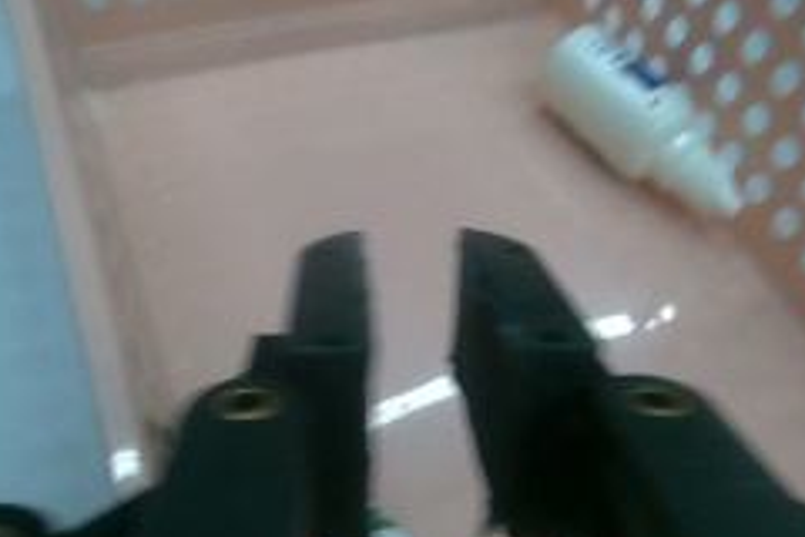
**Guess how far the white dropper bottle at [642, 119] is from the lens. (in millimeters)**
238 millimeters

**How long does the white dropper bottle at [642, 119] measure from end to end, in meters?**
0.083 meters

